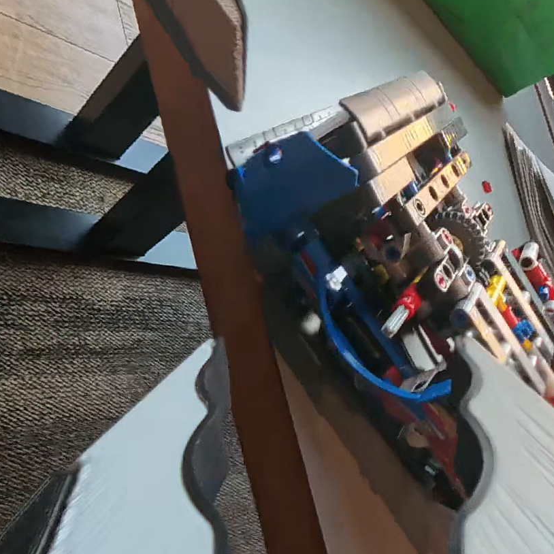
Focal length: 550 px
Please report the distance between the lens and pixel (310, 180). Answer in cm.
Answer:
18 centimeters.
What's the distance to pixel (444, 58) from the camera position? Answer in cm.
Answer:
49 centimeters.
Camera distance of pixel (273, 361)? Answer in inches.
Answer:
8 inches.
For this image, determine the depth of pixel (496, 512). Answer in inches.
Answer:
3 inches.
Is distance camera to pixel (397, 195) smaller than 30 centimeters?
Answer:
Yes.
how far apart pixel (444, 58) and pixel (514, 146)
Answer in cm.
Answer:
11 centimeters.
